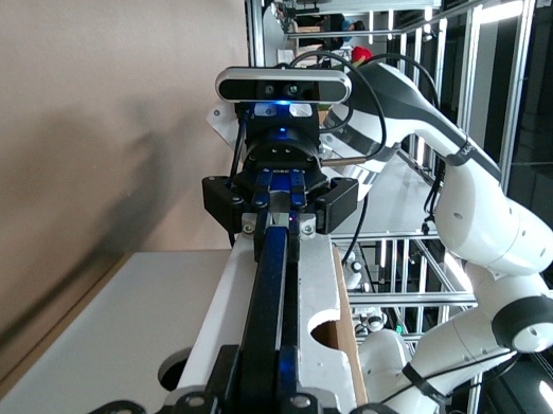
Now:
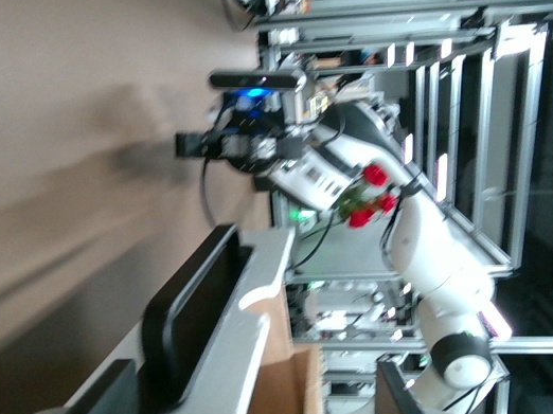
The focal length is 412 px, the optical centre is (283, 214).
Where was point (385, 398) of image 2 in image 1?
on the gripper
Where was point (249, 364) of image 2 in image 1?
moved
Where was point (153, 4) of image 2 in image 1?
out of view
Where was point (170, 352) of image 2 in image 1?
moved
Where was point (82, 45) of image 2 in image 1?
out of view
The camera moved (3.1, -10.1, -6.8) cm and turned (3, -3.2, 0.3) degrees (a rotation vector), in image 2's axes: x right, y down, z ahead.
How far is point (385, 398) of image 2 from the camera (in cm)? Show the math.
Match in image 1: it moves with the camera, so can't triangulate
Depth by eye ≈ 13.3 cm
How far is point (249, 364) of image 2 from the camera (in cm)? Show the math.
Match in image 1: it moved, so can't triangulate
Depth by eye ≈ 21.6 cm
